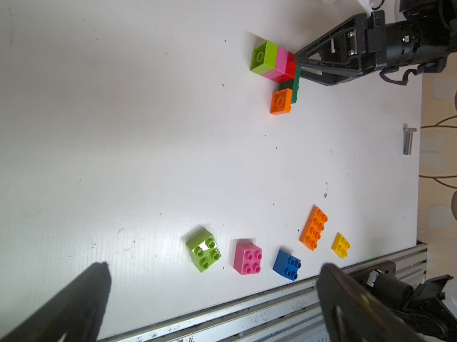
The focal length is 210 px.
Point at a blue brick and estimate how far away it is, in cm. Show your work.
Pixel: (286, 267)
Edge pixels: (276, 259), (297, 271)
Size in pixels = √((297 - 276)² + (271 - 259)²) = 24 px
Actual size ≈ 3.6 cm
Depth = focal length · actual size / size in pixels = 210 · 3.6 / 24 = 31.5 cm
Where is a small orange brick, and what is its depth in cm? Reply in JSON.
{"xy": [282, 96], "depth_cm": 31.6}
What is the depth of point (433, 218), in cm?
61.2
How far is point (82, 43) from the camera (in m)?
0.213
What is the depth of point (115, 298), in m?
0.228
